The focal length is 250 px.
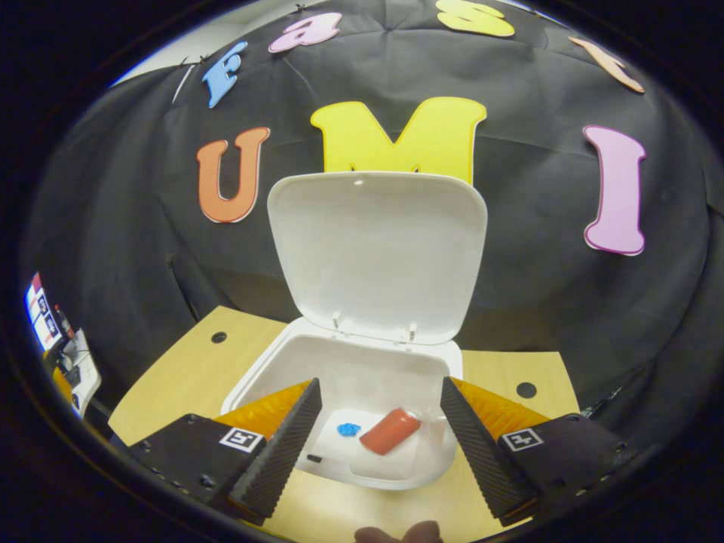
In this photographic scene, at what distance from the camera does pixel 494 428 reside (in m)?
0.071

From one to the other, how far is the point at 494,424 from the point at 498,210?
40.3 cm

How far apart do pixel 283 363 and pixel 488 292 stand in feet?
1.321

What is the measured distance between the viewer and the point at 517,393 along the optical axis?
36.8cm

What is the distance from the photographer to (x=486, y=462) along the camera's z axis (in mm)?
55

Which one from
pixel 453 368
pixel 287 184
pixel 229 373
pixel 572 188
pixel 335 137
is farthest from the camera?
pixel 229 373

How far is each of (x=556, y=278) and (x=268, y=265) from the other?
65.8 cm

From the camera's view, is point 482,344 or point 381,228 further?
point 482,344

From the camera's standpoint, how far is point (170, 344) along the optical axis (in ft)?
2.535

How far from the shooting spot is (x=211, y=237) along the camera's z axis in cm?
64.2

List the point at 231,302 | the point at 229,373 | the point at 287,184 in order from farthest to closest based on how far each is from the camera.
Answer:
the point at 231,302 > the point at 229,373 > the point at 287,184

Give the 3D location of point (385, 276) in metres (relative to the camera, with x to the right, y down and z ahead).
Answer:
(0.019, 0.004, 0.202)

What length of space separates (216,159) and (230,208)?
17.7cm

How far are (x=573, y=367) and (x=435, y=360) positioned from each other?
574 millimetres

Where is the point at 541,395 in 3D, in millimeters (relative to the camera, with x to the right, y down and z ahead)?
(367, 279, 345)

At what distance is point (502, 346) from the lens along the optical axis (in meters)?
0.484

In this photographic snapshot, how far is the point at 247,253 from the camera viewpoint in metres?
0.616

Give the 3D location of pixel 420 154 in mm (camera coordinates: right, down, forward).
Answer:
(98, -236, 384)

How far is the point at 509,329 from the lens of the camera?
459mm

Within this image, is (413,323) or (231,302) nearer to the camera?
(413,323)

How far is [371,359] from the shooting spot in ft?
0.778

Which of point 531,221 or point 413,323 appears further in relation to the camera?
point 531,221

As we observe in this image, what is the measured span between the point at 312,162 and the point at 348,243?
0.362m
